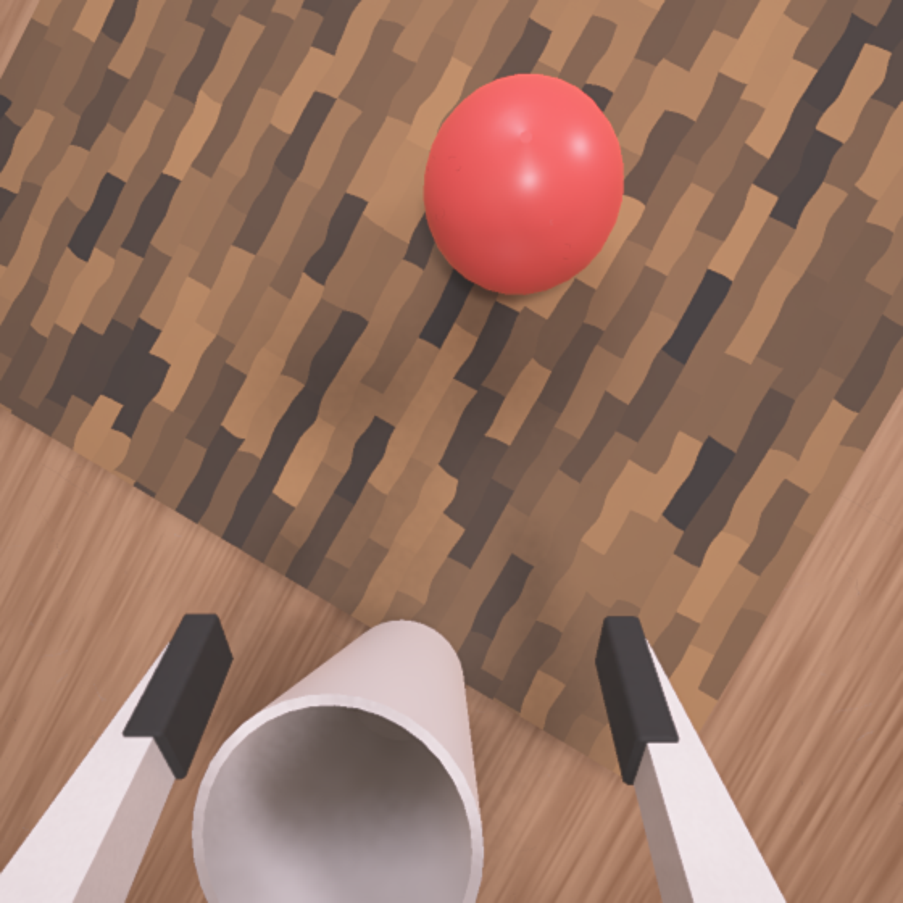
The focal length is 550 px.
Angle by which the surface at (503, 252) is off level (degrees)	56
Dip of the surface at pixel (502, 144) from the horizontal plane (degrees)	10
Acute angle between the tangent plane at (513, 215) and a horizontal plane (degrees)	37
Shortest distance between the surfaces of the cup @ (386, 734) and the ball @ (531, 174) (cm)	13.9
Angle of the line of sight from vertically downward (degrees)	5
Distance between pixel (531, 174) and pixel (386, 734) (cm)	23.3
